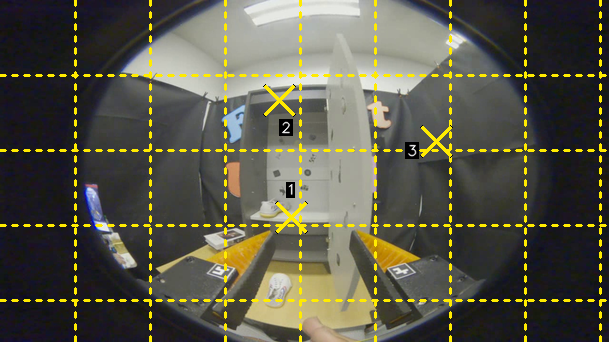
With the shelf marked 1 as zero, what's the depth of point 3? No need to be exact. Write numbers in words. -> Four inches.
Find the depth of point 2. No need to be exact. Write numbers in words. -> Twenty-two inches.
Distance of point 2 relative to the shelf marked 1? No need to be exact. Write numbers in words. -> Twenty-two inches.
